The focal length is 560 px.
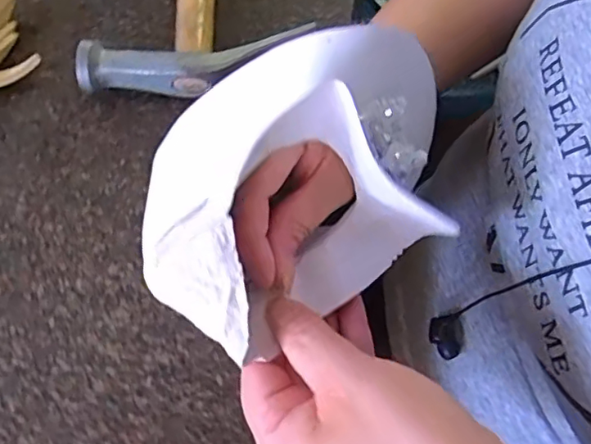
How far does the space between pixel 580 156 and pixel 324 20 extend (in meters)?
0.21

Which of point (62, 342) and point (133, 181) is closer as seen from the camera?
point (62, 342)

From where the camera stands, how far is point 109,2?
1.224ft

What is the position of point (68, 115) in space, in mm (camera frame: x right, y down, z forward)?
(-138, -65, 340)

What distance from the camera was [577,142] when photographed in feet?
0.75

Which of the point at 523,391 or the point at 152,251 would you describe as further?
the point at 523,391

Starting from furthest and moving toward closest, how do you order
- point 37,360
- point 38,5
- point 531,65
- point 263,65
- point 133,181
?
point 38,5
point 133,181
point 37,360
point 531,65
point 263,65

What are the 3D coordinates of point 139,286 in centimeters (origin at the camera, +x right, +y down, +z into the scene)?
(-8.3, 3.4, 29.7)

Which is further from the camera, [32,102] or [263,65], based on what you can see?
[32,102]

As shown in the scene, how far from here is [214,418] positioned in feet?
0.89

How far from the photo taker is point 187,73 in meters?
0.32

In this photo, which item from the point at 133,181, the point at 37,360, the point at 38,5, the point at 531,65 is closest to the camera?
the point at 531,65

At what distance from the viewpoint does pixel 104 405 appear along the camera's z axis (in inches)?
10.75

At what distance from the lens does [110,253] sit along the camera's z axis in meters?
0.30

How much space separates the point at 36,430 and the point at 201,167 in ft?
0.51

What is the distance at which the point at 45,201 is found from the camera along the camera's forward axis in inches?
12.44

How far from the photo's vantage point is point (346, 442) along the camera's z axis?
191mm

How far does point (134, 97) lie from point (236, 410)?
0.20 metres

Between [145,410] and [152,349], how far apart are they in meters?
0.03

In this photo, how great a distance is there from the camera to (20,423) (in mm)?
270

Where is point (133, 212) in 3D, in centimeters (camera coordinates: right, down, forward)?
(-9.1, -0.5, 31.3)

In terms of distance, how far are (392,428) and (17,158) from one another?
26.2 centimetres

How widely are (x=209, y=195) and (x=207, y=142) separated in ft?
0.08
